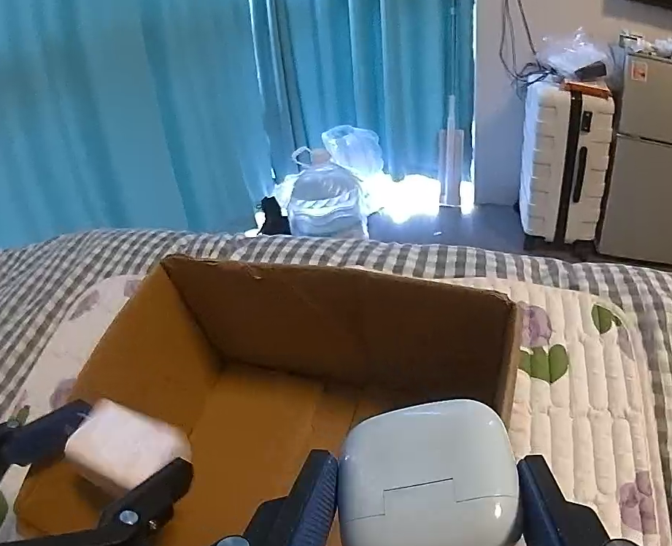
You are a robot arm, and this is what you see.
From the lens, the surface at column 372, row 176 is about 6.4 ft away.
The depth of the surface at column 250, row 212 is 6.5 ft.
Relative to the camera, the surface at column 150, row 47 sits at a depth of 4.1 ft.
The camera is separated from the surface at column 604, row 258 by 4.9 ft.
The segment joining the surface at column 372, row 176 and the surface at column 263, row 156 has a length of 1.7 ft.
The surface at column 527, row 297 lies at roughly 1.1 ft from the camera.
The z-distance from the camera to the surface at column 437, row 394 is 0.9 ft.
